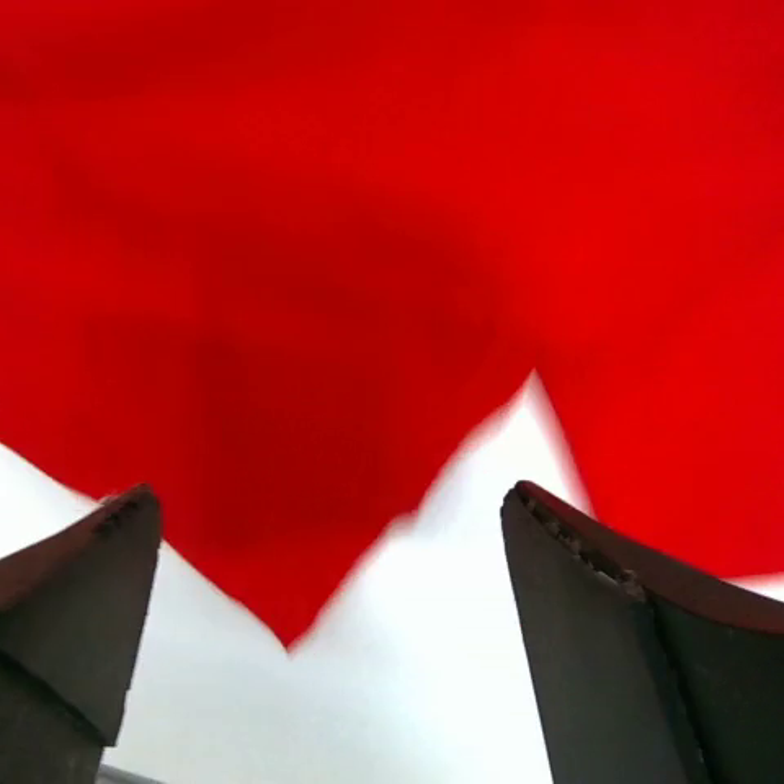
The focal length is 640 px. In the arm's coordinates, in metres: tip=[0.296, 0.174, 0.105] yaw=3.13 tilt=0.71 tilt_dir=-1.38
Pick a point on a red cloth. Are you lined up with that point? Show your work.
Red cloth: pixel (245, 249)
Spot straight below the gripper: (373, 419)
Offset right in the image ≈ -0.049 m
Offset up in the image ≈ 0.065 m
Image right, in the arm's axes = (cos(yaw), sin(yaw)) = (cos(3.13), sin(3.13)) = (-1.000, 0.012)
Image up, in the arm's axes = (-sin(yaw), cos(yaw)) = (-0.012, -1.000)
Move = offset right * image right + offset up * image up = -0.049 * (-1.000, 0.012) + 0.065 * (-0.012, -1.000) = (0.048, -0.066) m
Goal = tip + move = (0.296, 0.174) + (0.048, -0.066) = (0.344, 0.108) m
Distance to move = sqrt(0.048^2 + (-0.066)^2) = 0.082 m
Lined up (within 0.02 m)? 0.082 >= 0.02, so no
